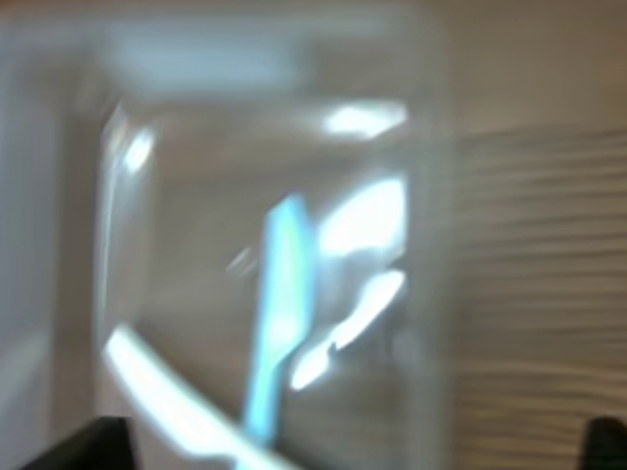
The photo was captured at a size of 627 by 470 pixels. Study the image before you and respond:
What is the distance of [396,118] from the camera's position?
0.315 meters

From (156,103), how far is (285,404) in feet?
0.545

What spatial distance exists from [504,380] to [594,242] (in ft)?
0.260

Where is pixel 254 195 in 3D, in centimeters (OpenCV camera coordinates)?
(-2.9, -2.0, 32.4)

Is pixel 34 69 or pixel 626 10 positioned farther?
pixel 34 69

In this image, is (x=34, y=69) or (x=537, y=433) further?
(x=34, y=69)

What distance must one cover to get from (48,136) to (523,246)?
0.251 meters

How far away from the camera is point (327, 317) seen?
31.5 cm

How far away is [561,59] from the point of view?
304 mm

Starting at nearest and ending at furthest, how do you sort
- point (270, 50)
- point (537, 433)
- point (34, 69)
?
point (537, 433)
point (270, 50)
point (34, 69)

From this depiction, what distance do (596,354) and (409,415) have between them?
0.308ft

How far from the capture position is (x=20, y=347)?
13.34 inches

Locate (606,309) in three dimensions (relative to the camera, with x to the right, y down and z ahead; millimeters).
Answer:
(140, 36, 298)

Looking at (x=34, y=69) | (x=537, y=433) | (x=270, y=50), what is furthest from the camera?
(x=34, y=69)

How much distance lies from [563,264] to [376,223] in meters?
0.092

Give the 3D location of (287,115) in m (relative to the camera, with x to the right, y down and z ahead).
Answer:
(-0.012, -0.061, 0.322)

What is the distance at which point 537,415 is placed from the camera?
0.301m

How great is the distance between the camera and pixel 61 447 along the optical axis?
0.082m

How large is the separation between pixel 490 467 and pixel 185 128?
0.225m

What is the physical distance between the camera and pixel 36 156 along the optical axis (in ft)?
1.121

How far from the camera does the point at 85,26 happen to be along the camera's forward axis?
34.0 cm

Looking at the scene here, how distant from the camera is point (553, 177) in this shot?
0.995 feet

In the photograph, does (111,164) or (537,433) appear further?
(111,164)
